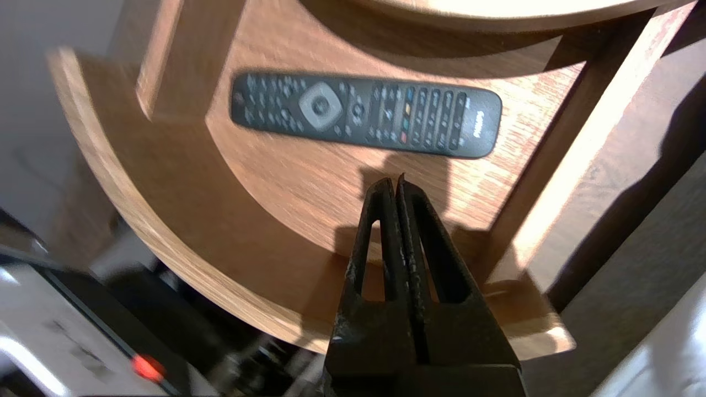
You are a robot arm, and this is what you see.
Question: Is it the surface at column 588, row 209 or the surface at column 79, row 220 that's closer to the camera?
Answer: The surface at column 588, row 209

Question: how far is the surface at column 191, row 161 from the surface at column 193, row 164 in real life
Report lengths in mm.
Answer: 3 mm

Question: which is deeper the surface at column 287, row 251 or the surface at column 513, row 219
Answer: The surface at column 287, row 251

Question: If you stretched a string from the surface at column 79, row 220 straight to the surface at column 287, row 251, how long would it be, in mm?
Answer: 1044 mm

